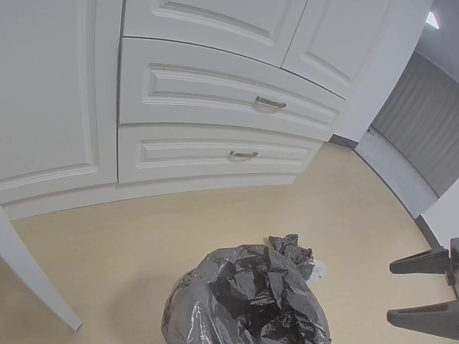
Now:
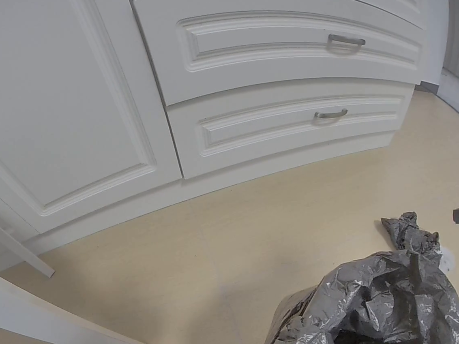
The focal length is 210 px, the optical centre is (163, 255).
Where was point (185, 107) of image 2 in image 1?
[133, 128]
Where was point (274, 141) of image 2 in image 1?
[195, 166]
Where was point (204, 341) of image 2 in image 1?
[122, 314]
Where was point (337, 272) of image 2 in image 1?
[215, 253]
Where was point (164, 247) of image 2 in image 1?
[93, 237]
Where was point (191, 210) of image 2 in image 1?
[119, 209]
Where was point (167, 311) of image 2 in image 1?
[91, 289]
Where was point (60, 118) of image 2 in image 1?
[32, 110]
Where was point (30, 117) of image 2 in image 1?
[7, 102]
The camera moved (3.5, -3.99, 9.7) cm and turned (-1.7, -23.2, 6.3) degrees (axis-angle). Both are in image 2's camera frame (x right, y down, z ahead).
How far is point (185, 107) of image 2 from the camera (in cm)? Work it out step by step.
In image 1: (133, 128)
Lens distortion: too large to triangulate
Estimated depth ≈ 33.2 cm
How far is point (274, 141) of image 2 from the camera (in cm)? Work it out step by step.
In image 1: (195, 166)
Lens distortion: too large to triangulate
Estimated depth ≈ 42.1 cm
